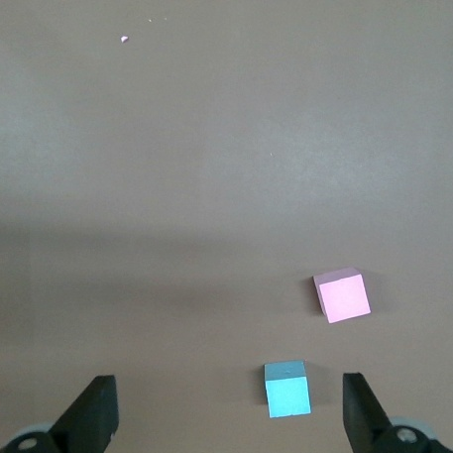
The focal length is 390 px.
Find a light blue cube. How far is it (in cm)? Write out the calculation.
Position in the image: (285, 377)
Edge pixels: (283, 362), (290, 415)
Size in pixels = sqrt((290 - 283)^2 + (415 - 362)^2) = 53 px
True size ≈ 7.7 cm
Distance from the camera = focal length * true size / size in pixels = 390 * 7.7 / 53 = 56.7 cm
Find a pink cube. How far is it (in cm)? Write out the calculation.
Position in the image: (340, 287)
Edge pixels: (336, 271), (348, 318)
Size in pixels = sqrt((348 - 336)^2 + (318 - 271)^2) = 49 px
True size ≈ 7.0 cm
Distance from the camera = focal length * true size / size in pixels = 390 * 7.0 / 49 = 55.7 cm
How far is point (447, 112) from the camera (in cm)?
57.1
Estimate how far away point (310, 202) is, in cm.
58.7
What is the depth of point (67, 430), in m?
0.11
